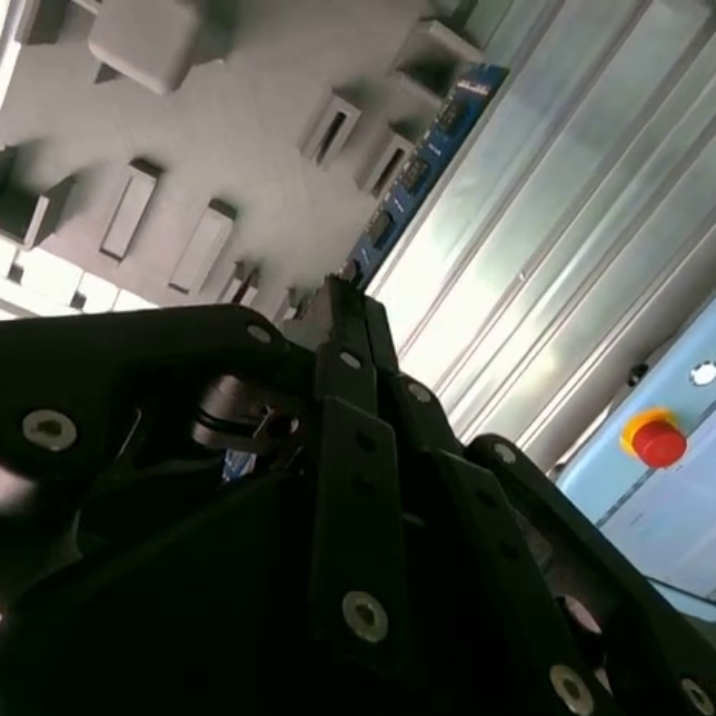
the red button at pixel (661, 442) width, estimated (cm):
2.9
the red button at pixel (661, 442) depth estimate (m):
0.373
